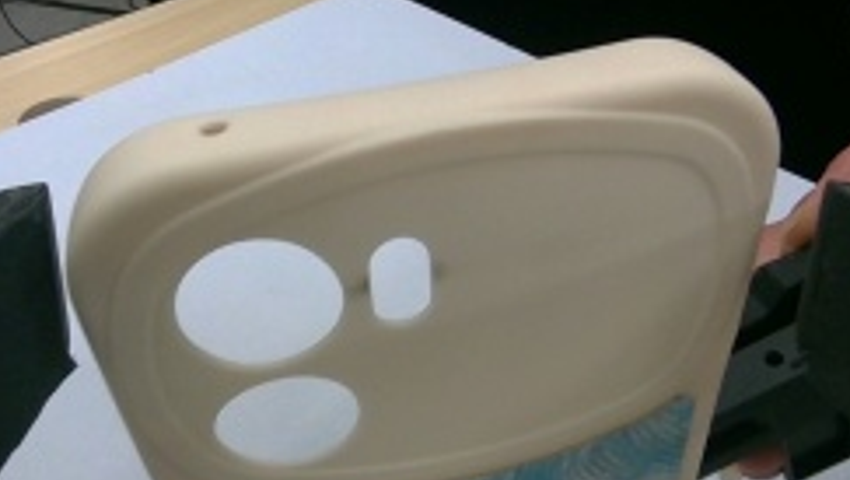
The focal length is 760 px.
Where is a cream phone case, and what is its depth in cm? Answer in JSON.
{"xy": [411, 278], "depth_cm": 33.2}
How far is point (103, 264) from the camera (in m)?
0.07
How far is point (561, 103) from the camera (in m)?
0.09
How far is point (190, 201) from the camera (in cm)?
7.4
